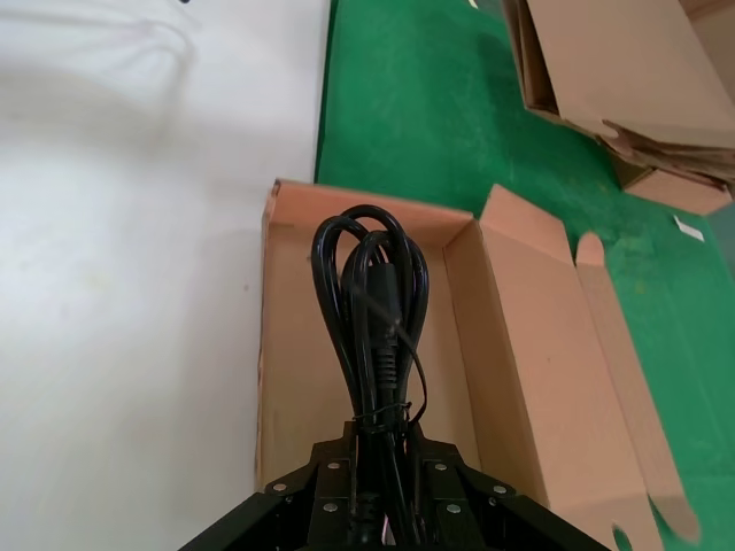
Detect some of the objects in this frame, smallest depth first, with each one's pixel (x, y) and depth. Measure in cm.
- open cardboard box: [510, 349], 34.9 cm
- open cardboard box: [663, 71], 48.8 cm
- flattened cardboard box: [682, 193], 62.9 cm

